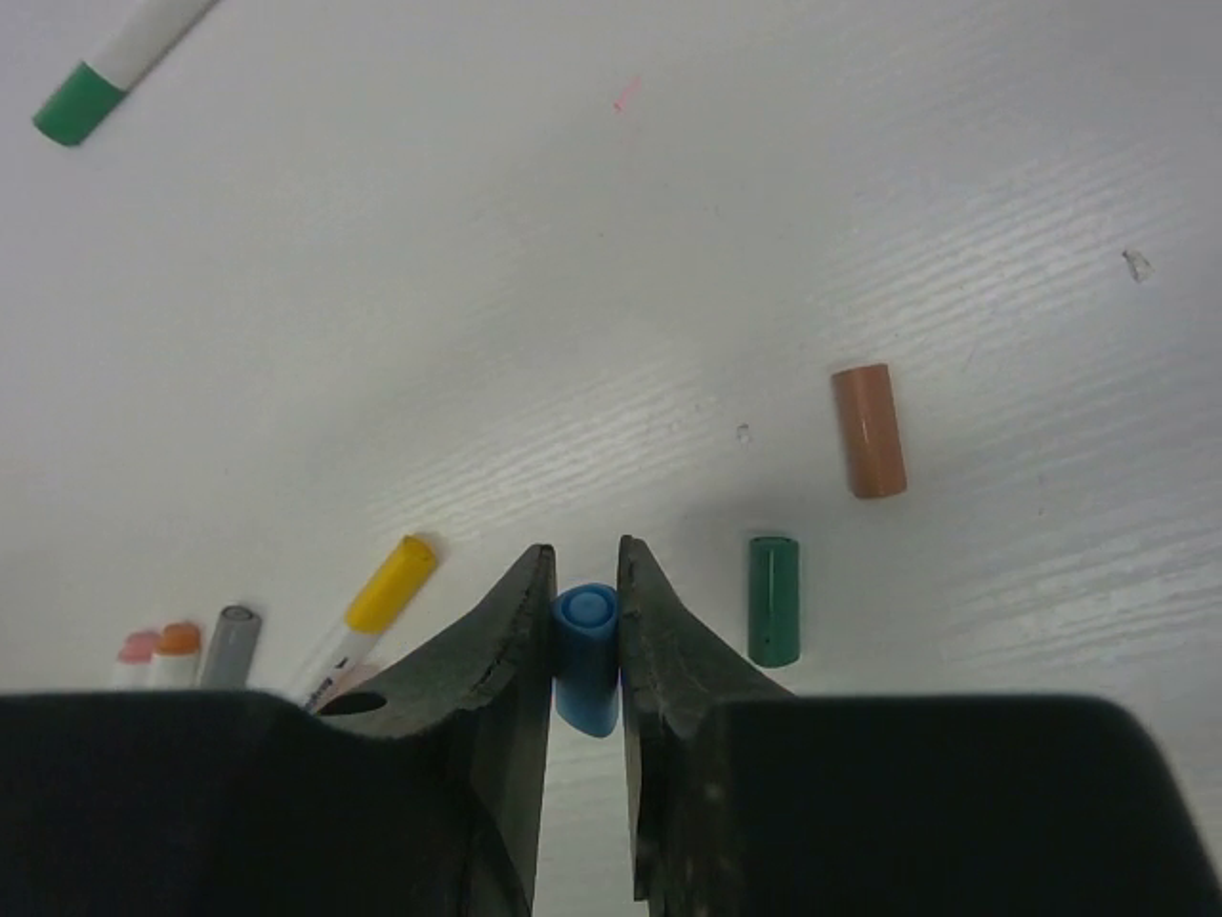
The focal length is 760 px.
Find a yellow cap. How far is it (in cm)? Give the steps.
Position in the image: (405, 572)
Endpoints: (358, 631), (425, 545)
Apparent size = √((425 − 358)² + (631 − 545)²) = 109 px
True size ≈ 3.3 cm
Distance = focal length × true size ÷ apparent size = 760 × 3.3 ÷ 109 = 23.0 cm
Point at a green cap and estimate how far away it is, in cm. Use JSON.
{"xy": [79, 106], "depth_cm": 23.9}
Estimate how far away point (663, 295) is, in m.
0.193
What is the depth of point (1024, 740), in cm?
3.3
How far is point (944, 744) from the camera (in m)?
0.033
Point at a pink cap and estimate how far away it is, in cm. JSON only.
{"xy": [138, 648], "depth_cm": 25.1}
